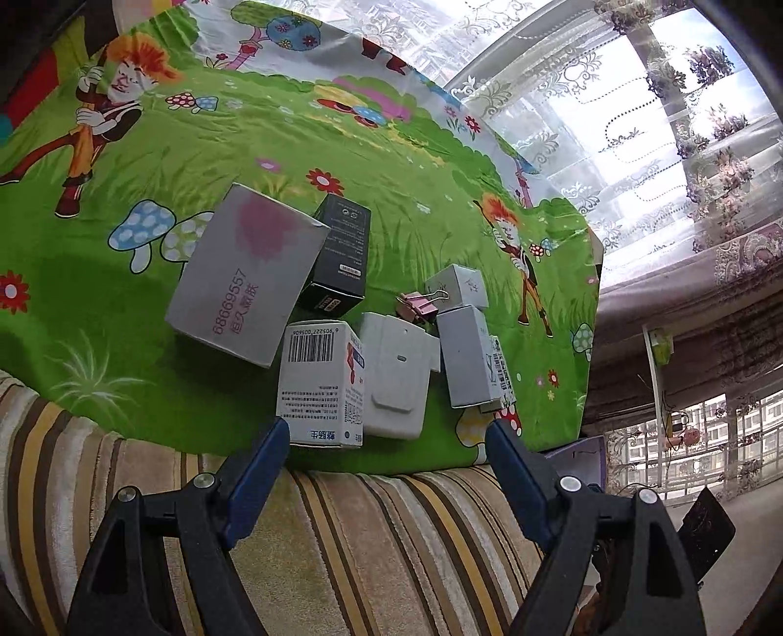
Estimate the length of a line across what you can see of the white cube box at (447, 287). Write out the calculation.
Actual size ≈ 5.8 cm
Endpoints: (425, 288), (485, 286)
Size in pixels = √((485 - 425)² + (288 - 286)²) = 60 px
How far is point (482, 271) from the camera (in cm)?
37.0
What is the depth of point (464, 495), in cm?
20.3
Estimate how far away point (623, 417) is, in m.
1.131
